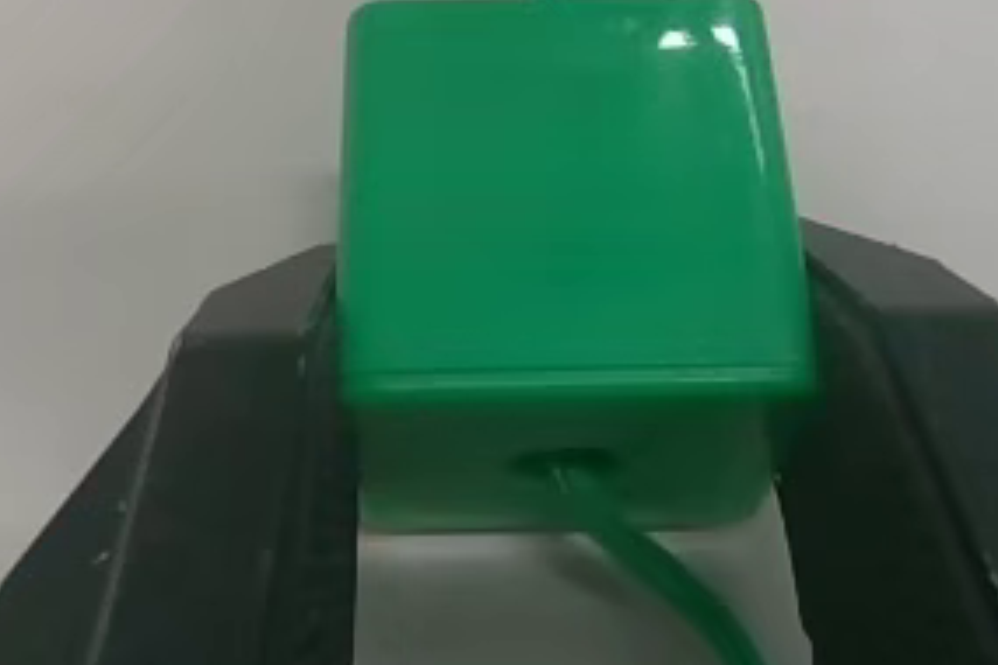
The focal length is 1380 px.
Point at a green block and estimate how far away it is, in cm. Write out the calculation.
Pixel: (569, 229)
Endpoints: (342, 265), (801, 256)
Span in pixels = √((801 - 342)² + (265 - 256)²) = 459 px
Physical span ≈ 2.7 cm
Distance from the camera = focal length × physical span / span in pixels = 1380 × 2.7 / 459 = 8.1 cm
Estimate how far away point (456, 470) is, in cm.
8.8
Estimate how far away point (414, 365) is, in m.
0.08
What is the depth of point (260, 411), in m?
0.07
